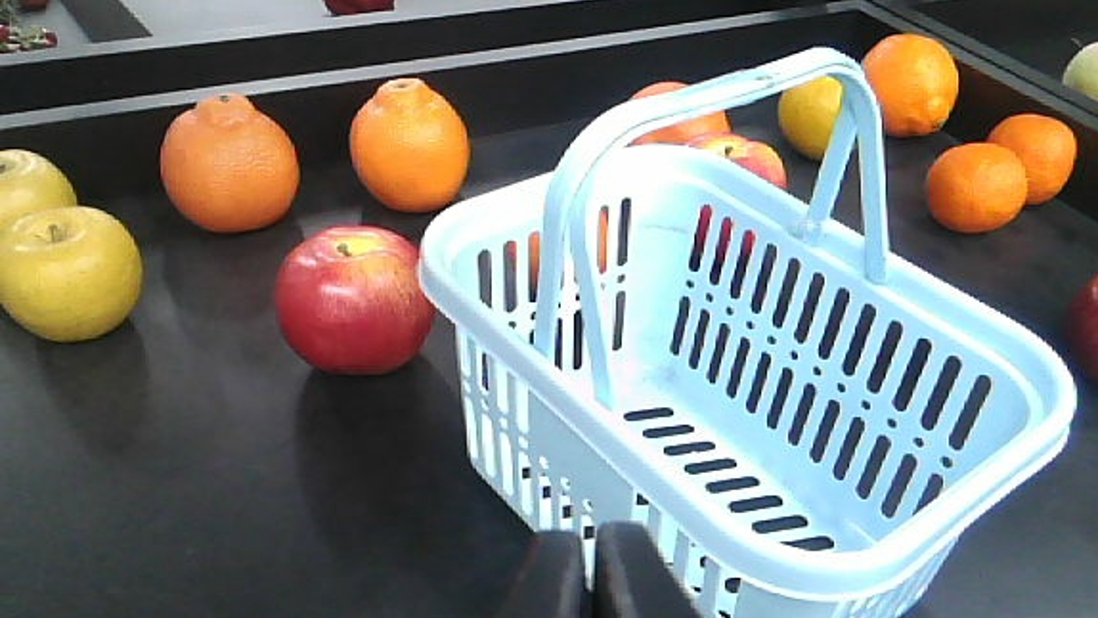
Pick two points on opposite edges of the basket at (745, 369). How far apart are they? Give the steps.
Real span ≈ 22.9 cm
Edges: (526, 521), (904, 260)
Apparent span = √((904 − 526)² + (521 − 260)²) = 459 px
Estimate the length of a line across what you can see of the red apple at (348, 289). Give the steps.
Real span ≈ 9.4 cm
Edges: (330, 227), (374, 374)
Apparent span = √((374 − 330)² + (374 − 227)²) = 153 px
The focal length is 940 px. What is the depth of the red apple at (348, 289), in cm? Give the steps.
Distance from the camera = focal length × real span ÷ apparent span = 940 × 9.4 ÷ 153 = 57.8 cm
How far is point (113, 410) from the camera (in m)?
0.558
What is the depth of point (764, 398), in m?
0.550
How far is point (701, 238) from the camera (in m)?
0.564
